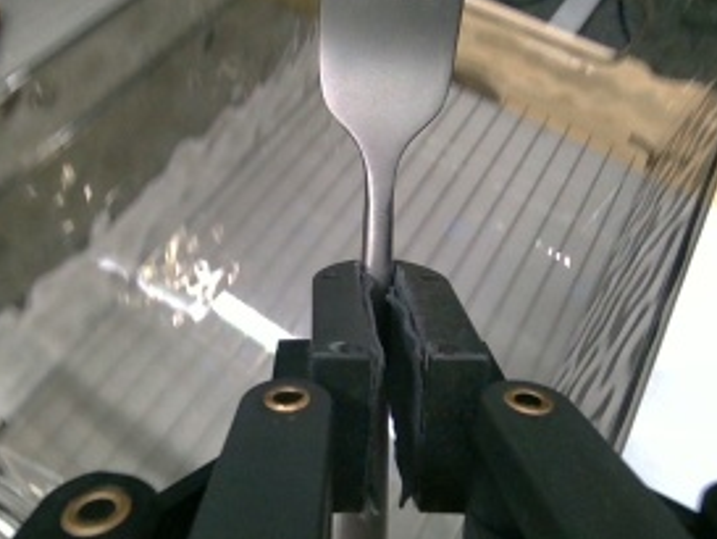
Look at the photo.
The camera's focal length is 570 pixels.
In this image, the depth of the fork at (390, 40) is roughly 8.1cm.
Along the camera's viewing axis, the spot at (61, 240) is 20.2cm out.
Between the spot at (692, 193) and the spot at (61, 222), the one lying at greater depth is the spot at (61, 222).
